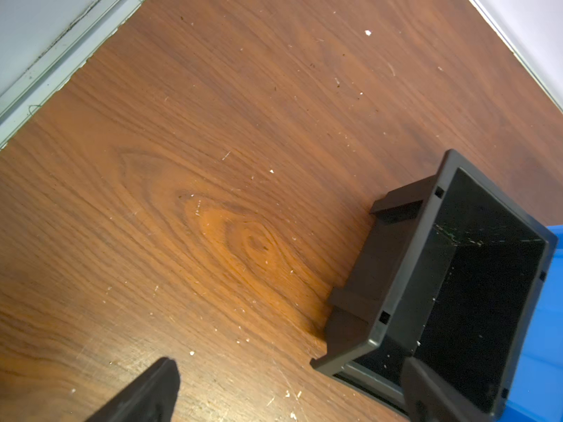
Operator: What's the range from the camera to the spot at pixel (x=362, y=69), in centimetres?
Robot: About 26.7 cm from the camera.
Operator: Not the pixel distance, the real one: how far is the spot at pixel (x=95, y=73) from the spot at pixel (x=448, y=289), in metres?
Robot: Close to 0.367 m.
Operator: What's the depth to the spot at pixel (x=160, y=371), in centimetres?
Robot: I'd say 7.9 cm.
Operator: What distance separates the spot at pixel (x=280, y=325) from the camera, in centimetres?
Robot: Roughly 20.6 cm.
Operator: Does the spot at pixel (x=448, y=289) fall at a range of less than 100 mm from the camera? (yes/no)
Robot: No.
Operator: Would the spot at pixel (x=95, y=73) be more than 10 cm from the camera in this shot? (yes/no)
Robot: Yes.
